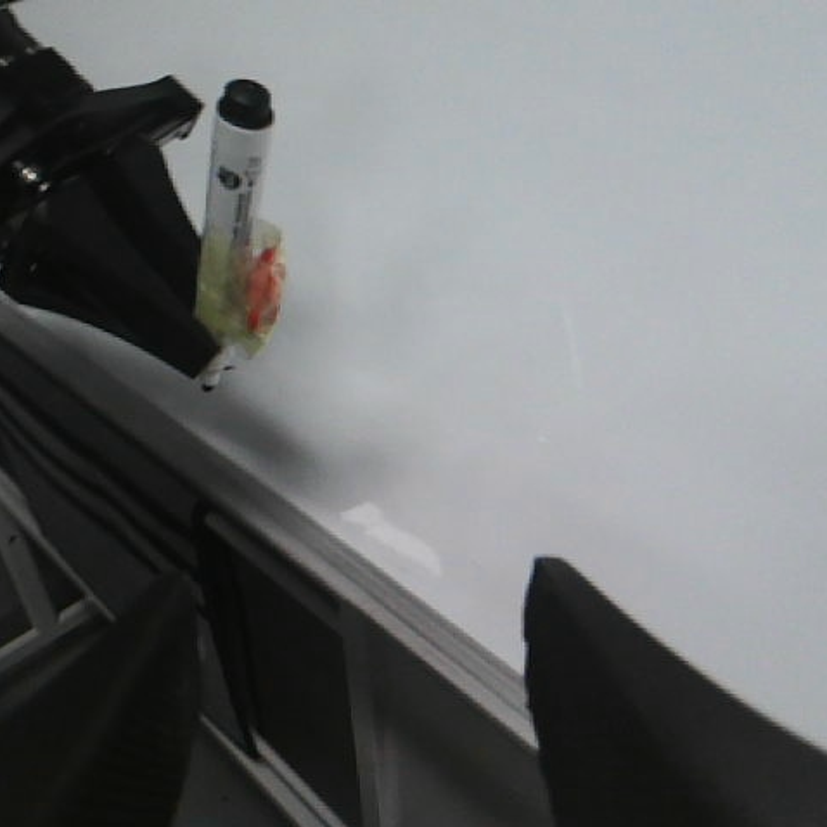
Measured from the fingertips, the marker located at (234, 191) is 16.0 cm away.
